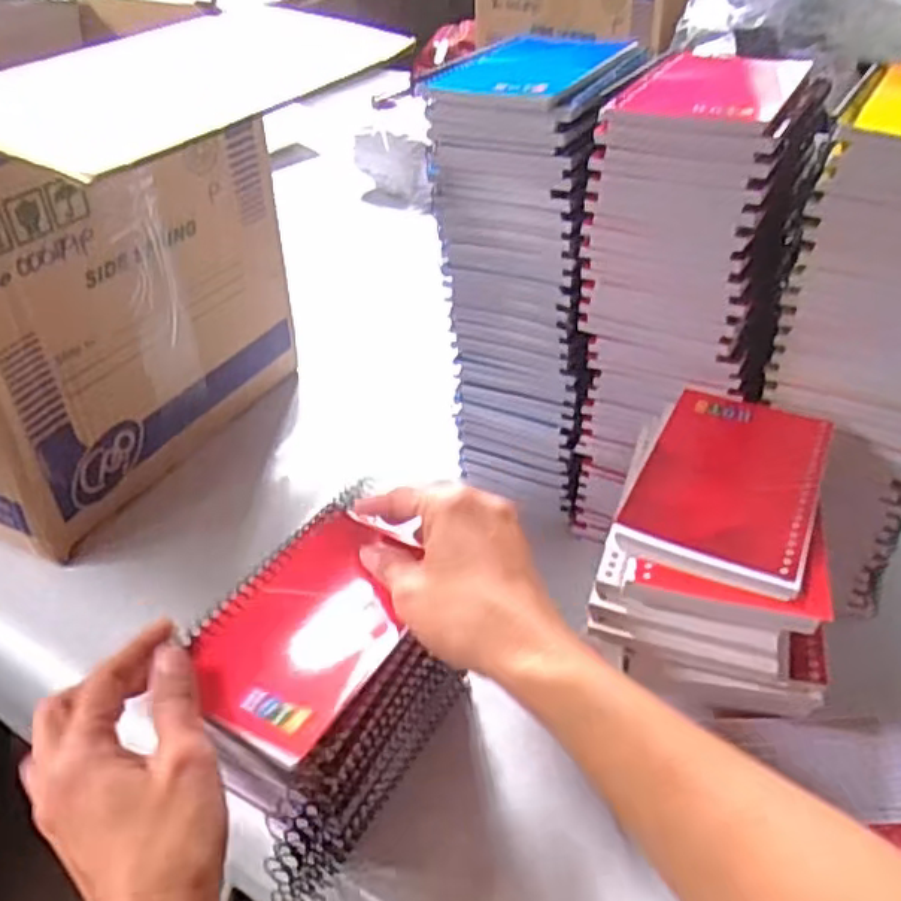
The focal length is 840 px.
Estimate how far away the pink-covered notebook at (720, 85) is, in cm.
44.6
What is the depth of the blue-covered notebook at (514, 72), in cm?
49.5
